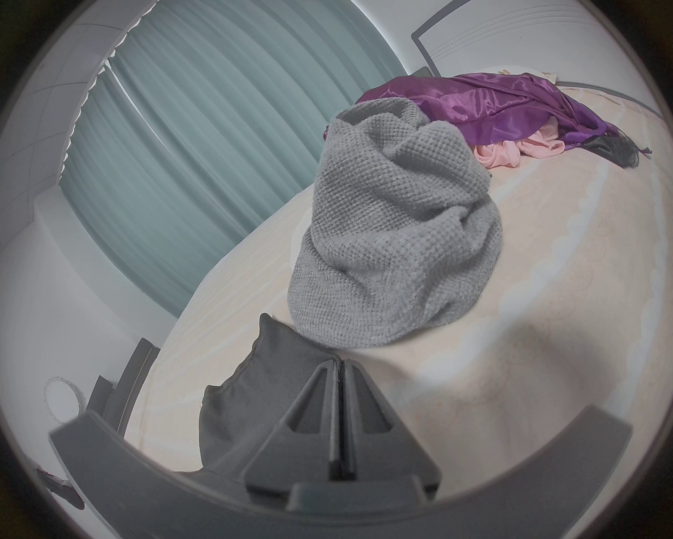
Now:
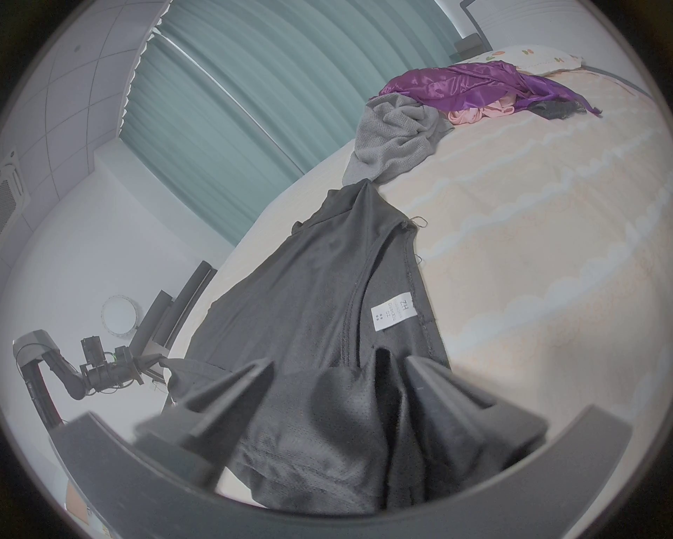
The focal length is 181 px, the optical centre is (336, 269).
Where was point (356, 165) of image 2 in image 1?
[317, 273]
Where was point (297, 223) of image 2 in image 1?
[213, 394]
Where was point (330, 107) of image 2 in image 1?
[271, 159]
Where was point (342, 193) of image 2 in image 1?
[297, 372]
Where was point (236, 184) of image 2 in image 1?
[172, 247]
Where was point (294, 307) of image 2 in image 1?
out of view
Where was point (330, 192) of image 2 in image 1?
[268, 323]
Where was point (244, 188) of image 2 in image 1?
[181, 252]
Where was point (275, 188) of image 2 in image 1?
[215, 252]
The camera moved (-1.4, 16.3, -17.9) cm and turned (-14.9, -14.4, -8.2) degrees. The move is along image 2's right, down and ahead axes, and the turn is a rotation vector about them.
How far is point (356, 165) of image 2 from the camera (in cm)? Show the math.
Match in image 1: (317, 273)
Lens distortion: too large to triangulate
Estimated depth ≈ 30.7 cm
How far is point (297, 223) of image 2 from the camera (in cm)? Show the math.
Match in image 1: (213, 394)
Lens distortion: too large to triangulate
Estimated depth ≈ 37.3 cm
